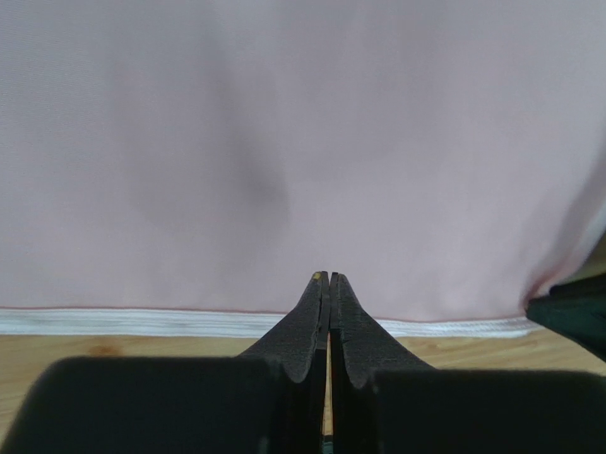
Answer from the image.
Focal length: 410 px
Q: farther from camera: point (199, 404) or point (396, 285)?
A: point (396, 285)
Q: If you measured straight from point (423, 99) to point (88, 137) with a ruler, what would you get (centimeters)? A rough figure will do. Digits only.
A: 13
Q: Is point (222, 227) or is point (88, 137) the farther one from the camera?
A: point (222, 227)
